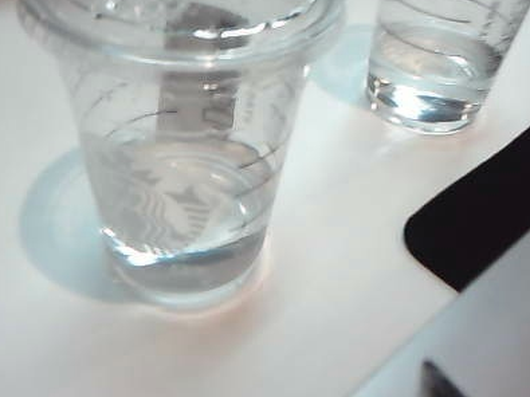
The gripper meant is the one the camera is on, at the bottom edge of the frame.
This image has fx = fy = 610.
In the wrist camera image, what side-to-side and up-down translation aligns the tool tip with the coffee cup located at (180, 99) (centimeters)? 1.2 cm left, 0.8 cm up
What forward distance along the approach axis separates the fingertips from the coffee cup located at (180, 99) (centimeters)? around 8.8 cm
